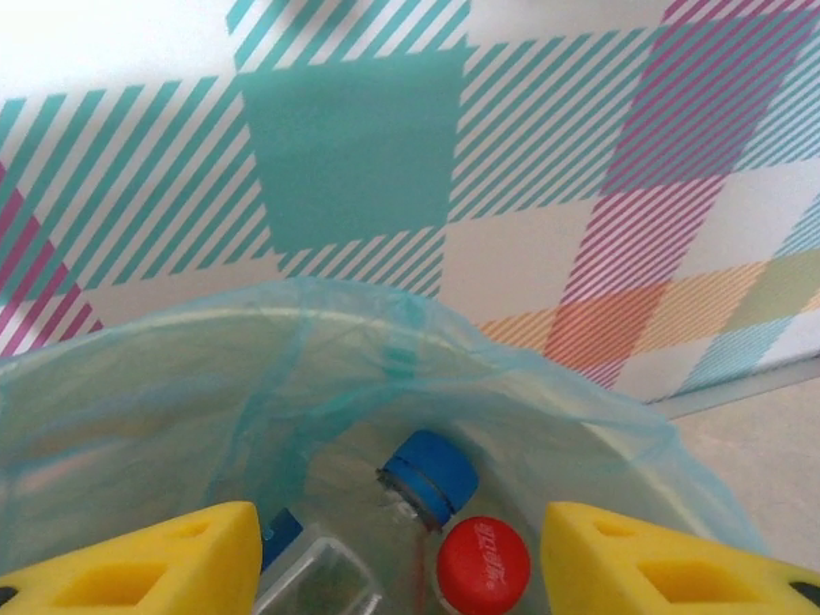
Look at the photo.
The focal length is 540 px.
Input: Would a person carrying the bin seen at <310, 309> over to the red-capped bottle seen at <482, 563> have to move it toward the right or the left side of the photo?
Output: right
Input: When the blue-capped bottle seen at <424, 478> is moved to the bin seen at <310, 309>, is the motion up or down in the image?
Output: up
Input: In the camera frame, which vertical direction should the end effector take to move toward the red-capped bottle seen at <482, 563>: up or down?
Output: down
